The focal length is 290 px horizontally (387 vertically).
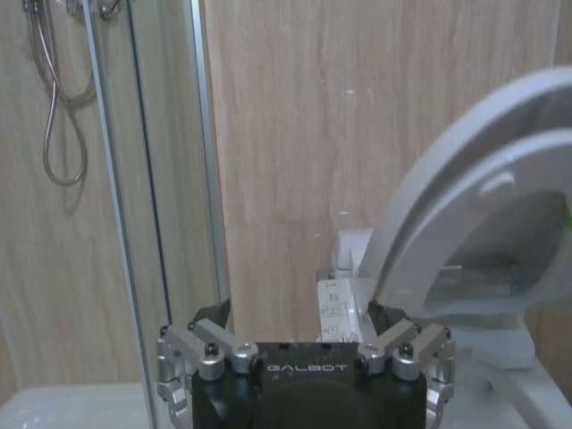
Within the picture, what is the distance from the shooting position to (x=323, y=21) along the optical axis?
89.1 cm

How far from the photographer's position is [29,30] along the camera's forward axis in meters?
0.92

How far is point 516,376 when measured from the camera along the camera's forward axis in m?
0.62

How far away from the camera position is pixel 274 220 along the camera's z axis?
3.257 ft

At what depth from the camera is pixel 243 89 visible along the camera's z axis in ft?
3.05

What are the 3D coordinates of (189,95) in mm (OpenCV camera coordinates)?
(-309, -283, 903)

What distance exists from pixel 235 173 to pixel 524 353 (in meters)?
0.85

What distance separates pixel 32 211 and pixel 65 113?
0.29 meters

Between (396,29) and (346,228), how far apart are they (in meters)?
0.49

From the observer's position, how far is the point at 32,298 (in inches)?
41.59

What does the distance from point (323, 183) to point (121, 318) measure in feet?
2.69

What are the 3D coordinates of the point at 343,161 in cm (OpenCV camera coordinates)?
(18.3, -13.6, 95.5)

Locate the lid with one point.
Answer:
[483, 232]

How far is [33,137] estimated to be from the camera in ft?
3.21

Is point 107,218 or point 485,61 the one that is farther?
point 107,218

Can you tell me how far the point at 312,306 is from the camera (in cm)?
102.7

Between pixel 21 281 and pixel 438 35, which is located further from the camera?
pixel 21 281
